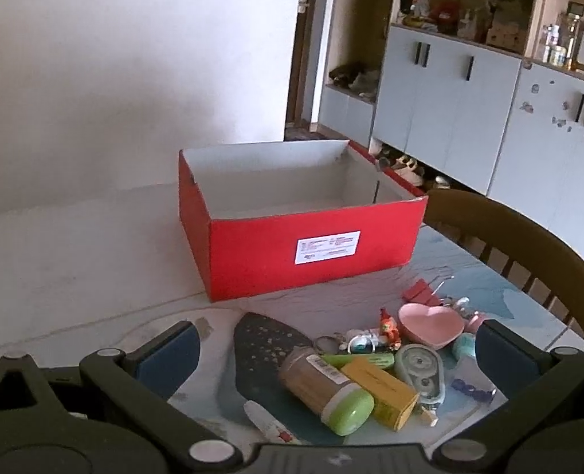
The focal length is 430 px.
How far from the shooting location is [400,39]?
231.2 centimetres

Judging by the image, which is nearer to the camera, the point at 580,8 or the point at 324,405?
the point at 324,405

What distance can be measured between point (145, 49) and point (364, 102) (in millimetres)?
1876

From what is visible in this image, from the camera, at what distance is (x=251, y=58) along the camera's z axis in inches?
50.96

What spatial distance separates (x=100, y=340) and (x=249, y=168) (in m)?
0.325

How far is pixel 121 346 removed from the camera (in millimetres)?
394

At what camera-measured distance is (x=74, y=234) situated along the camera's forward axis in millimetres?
547

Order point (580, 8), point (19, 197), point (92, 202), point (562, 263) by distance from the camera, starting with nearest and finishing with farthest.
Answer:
point (562, 263), point (92, 202), point (19, 197), point (580, 8)

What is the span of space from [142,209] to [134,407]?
1.929 ft

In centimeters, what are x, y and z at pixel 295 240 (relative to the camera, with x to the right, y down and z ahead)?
(0.4, 0.4, 45.3)

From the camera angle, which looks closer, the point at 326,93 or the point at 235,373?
the point at 235,373

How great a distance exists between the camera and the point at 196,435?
65 mm

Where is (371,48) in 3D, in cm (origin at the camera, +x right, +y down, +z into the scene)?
(56.0, -137.5, 288.5)

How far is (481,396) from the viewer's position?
1.200 ft

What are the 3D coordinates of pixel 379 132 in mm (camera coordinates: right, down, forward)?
(559, -675, 2673)

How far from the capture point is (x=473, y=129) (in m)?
2.050

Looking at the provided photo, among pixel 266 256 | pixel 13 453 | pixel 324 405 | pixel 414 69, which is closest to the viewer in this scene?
pixel 13 453

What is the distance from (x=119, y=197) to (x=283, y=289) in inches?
13.11

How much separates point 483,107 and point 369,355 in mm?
1963

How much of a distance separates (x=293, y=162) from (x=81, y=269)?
34.0 centimetres

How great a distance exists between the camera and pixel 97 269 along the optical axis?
0.488 metres

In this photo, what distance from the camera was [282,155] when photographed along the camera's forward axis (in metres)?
0.622
